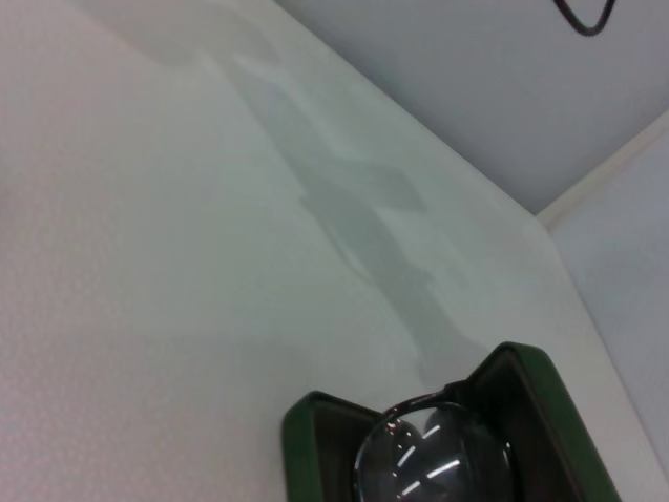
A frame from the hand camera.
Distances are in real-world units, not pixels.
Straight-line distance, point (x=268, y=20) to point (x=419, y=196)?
~18.4 centimeters
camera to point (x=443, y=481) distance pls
Depth: 22.1 centimeters.
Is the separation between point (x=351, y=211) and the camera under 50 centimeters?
Yes.
